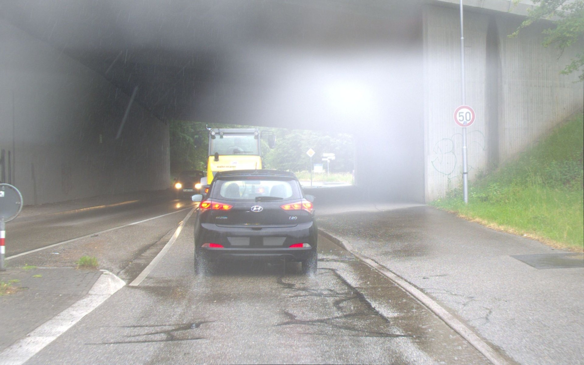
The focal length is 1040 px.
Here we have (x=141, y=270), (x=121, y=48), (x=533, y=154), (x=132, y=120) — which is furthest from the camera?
(x=132, y=120)

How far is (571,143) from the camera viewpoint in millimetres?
34235

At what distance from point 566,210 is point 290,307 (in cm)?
1171

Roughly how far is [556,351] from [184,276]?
672cm

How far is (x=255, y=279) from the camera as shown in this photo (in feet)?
45.4

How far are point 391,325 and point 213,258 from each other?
404 centimetres

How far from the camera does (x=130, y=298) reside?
12126 millimetres

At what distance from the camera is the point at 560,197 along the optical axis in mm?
26138

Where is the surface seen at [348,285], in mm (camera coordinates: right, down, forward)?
(762, 1380, 13581)

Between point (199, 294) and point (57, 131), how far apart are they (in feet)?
97.2

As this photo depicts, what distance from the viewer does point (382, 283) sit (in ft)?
44.1

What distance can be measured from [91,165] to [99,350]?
3895cm

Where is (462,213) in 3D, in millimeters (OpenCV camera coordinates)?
(4544, 910, 27517)

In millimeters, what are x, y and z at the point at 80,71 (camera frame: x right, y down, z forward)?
(-9082, -4609, 45130)

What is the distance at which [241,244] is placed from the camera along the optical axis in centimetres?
1373

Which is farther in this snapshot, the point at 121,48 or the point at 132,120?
the point at 132,120

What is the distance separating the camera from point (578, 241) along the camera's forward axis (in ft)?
56.3

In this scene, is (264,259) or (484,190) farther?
(484,190)

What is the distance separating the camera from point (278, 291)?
13.5m

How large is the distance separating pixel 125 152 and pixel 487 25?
25.2 meters

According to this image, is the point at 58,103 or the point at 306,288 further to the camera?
the point at 58,103

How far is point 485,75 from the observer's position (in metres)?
35.3

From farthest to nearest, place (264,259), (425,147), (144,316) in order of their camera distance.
(425,147), (264,259), (144,316)
